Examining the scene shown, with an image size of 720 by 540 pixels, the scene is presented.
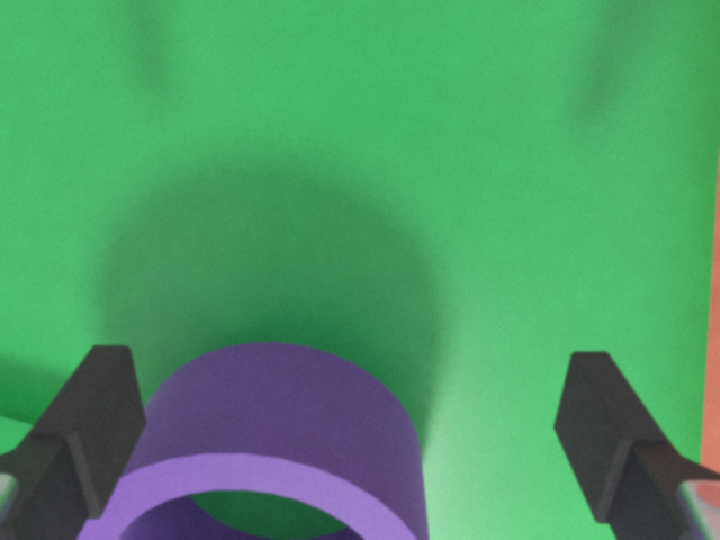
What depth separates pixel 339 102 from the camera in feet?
0.452

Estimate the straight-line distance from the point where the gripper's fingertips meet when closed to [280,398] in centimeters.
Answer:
3.5

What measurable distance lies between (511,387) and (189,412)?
0.320 feet

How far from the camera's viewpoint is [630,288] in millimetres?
157

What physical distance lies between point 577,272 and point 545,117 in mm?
46

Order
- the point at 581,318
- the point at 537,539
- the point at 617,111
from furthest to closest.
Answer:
the point at 537,539, the point at 581,318, the point at 617,111

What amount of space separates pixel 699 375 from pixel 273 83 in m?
0.153

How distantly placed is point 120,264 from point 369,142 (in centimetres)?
8.1

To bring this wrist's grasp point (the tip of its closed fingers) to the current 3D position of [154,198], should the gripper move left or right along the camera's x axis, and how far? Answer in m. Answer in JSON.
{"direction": "left", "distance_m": 0.055}

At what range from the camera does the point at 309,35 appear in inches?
5.18

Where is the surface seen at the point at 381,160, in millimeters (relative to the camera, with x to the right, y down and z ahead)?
(6, -29, 144)

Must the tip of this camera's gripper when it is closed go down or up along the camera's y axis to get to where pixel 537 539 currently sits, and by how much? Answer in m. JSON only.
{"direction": "down", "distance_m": 0.074}

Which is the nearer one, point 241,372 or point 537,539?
point 241,372

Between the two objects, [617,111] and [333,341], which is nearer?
[617,111]

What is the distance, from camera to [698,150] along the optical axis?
14.0 cm

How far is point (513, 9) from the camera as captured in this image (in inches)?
5.03

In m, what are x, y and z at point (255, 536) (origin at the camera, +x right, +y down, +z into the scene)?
(-0.039, 0.100, 0.203)

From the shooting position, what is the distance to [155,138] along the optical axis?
14.3 cm

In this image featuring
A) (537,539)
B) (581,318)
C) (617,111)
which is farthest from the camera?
(537,539)

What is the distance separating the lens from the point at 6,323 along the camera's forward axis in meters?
0.168

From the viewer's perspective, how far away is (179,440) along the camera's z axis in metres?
0.131

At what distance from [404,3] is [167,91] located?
63mm

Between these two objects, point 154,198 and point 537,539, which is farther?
point 537,539

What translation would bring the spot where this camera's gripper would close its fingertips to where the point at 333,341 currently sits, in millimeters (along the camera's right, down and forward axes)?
(-6, -3, 51)

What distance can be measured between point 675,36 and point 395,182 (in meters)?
0.075

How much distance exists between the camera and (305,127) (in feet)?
0.461

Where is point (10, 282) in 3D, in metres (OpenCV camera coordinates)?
(-0.105, 0.004, 0.162)
